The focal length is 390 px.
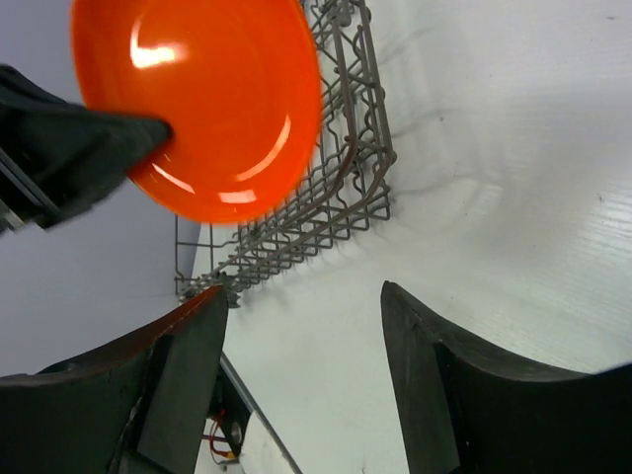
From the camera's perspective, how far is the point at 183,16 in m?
0.197

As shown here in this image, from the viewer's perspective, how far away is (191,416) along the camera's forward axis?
10.5cm

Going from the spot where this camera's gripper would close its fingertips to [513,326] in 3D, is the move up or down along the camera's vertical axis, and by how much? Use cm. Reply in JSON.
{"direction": "down", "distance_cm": 3.6}

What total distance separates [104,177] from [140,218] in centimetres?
56.5

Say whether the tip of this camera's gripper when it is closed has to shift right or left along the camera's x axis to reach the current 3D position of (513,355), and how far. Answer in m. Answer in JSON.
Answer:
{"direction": "right", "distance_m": 0.046}

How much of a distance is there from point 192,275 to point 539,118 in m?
0.695

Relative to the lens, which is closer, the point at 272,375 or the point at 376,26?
the point at 376,26

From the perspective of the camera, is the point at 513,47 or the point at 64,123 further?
the point at 513,47

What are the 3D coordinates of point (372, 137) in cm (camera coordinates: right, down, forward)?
(5.2, -9.6, 36.8)

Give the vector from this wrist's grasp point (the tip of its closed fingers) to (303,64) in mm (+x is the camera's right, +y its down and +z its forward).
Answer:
(-1, -96, 21)

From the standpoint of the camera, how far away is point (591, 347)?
21.1 centimetres

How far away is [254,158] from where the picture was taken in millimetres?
213

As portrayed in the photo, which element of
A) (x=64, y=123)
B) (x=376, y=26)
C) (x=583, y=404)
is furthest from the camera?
(x=376, y=26)

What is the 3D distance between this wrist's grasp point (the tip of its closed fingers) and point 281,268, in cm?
33.6

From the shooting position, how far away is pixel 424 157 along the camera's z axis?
12.76 inches

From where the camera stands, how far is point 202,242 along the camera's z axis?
0.758m

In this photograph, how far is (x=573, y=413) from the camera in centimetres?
4.3

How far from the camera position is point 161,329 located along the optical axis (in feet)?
0.319

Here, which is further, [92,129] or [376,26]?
[376,26]

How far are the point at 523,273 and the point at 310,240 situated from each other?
0.243 m

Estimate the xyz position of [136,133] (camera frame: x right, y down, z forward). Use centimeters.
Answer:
(-10.2, -6.0, 21.9)

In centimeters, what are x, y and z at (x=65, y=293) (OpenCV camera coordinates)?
(-47.2, 10.1, 72.3)

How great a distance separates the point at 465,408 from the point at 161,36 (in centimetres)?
22.3

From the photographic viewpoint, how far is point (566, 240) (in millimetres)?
228

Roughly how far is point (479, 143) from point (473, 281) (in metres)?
0.100

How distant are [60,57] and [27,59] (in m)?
0.045

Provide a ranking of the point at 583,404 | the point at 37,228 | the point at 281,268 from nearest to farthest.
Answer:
the point at 583,404
the point at 281,268
the point at 37,228
